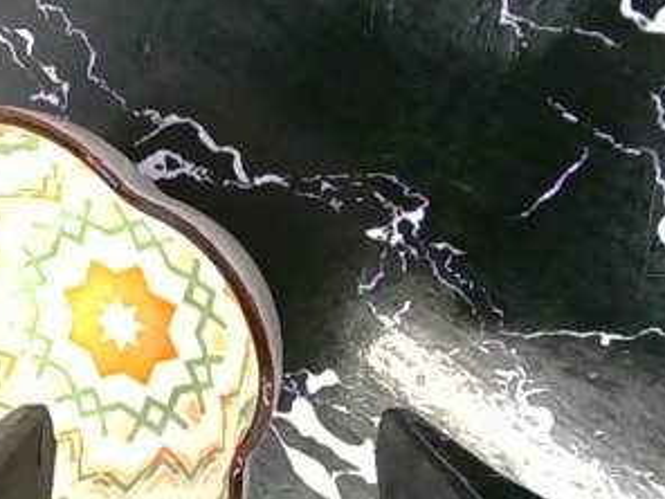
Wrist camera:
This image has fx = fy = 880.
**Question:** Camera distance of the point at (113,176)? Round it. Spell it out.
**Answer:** Fourteen centimetres.

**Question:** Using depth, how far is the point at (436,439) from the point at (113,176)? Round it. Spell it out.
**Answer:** Seven centimetres.

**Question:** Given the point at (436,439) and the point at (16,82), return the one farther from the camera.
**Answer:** The point at (16,82).

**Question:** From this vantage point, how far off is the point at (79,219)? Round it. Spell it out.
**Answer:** Eighteen centimetres.

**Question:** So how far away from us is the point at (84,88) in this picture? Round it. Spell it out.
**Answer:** Nineteen centimetres.

